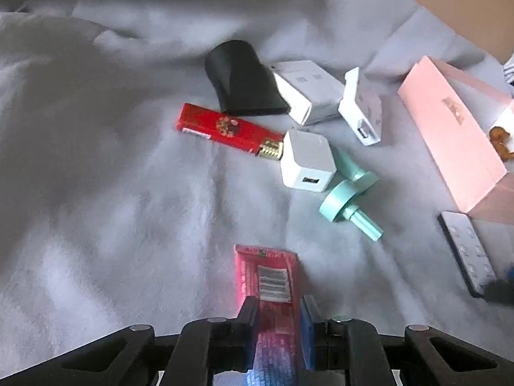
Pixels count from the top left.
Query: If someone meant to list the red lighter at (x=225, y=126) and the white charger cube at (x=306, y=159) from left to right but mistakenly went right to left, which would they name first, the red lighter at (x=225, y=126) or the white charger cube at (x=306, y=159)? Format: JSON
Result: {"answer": "the white charger cube"}
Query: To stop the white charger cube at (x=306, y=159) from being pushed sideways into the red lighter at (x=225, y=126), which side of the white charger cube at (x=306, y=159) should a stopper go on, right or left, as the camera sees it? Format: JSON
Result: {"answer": "left"}
